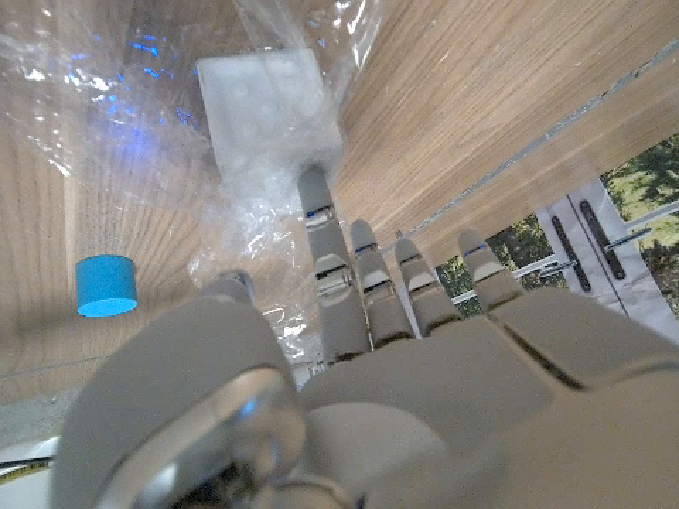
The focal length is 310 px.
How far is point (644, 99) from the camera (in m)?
0.311
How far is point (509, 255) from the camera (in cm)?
59.5
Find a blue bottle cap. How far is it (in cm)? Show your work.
Pixel: (105, 273)
Edges: (104, 256), (108, 315)
Apparent span = √((108 - 104)² + (315 - 256)²) = 59 px
True span ≈ 4.5 cm
Distance = focal length · true span / apparent span = 310 · 4.5 / 59 = 23.6 cm
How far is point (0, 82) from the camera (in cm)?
12.3
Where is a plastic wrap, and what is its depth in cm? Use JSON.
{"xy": [77, 69], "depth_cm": 12.8}
